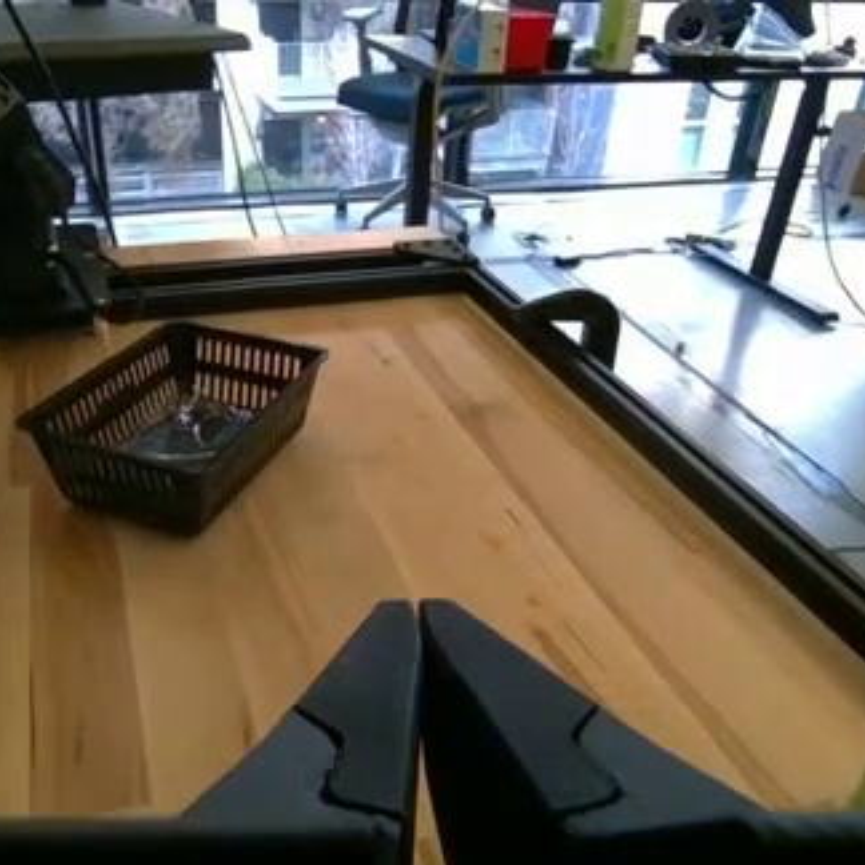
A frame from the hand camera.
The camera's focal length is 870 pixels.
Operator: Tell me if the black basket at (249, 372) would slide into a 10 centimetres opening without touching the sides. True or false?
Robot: False.
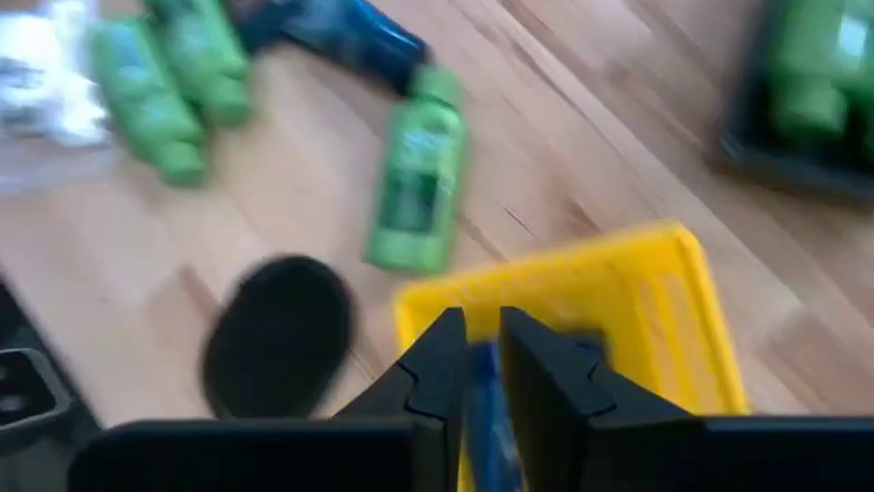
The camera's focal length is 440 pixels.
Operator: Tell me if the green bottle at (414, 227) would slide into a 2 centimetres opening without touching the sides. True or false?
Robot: False.
